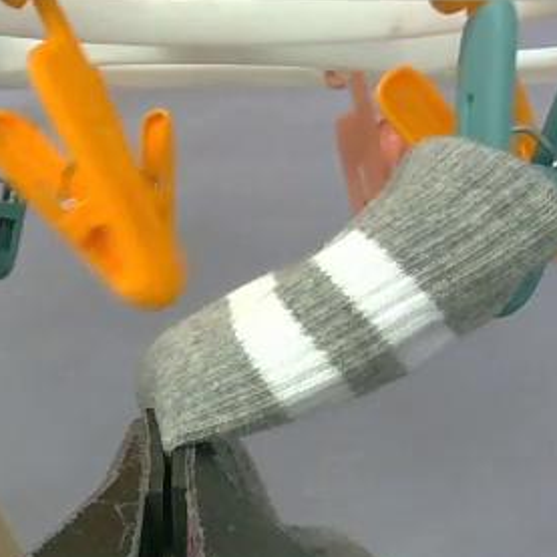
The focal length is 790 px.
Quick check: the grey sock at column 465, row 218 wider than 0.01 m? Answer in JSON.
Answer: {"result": true}
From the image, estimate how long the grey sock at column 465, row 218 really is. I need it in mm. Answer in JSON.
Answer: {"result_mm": 72}
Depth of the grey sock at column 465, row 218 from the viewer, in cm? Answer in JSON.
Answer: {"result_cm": 12.1}
